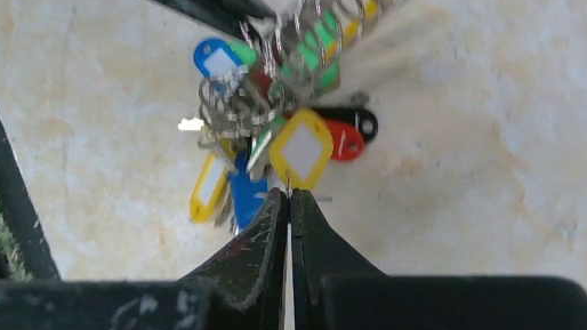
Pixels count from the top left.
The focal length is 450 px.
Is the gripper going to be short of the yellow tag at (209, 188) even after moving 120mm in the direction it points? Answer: no
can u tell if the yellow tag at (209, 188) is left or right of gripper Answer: Left, that's it.
